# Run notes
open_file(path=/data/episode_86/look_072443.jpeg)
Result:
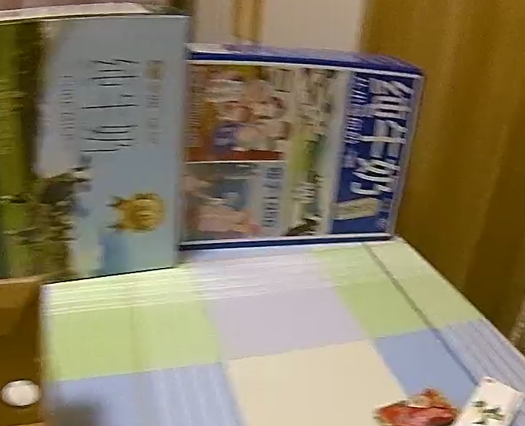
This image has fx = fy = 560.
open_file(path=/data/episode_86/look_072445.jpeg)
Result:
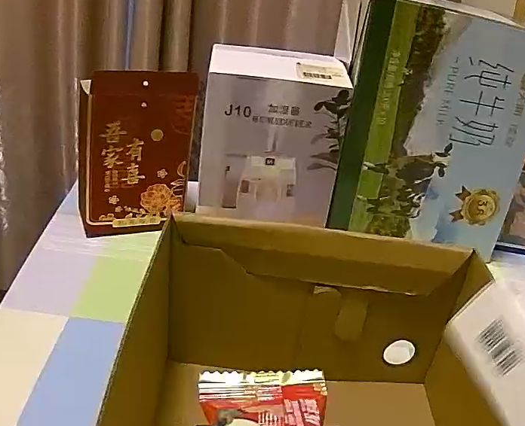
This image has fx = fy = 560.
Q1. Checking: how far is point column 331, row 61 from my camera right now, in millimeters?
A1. 558

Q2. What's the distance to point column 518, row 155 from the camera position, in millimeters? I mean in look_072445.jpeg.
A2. 555

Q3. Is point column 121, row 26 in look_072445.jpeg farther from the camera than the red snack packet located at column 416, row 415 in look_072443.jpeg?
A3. Yes.

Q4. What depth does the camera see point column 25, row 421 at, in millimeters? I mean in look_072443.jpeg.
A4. 376

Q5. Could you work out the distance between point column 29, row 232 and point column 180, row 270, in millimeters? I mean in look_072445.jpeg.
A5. 1389

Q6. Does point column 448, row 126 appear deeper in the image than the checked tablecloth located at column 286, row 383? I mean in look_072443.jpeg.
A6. Yes.

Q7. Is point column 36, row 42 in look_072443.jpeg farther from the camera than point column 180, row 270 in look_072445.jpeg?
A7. Yes.

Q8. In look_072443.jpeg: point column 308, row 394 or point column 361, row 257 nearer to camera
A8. point column 308, row 394

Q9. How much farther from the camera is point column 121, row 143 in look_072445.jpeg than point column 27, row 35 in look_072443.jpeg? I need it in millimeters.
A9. 85

